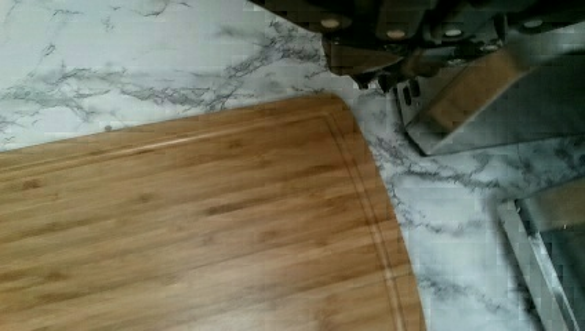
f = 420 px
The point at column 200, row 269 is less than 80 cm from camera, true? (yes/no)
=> Yes.
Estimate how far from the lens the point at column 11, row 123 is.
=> Roughly 36.3 cm.
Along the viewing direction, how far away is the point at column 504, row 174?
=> Roughly 39.8 cm.
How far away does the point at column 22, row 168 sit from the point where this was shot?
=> Roughly 33.7 cm.
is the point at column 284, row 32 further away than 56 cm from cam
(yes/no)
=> No.
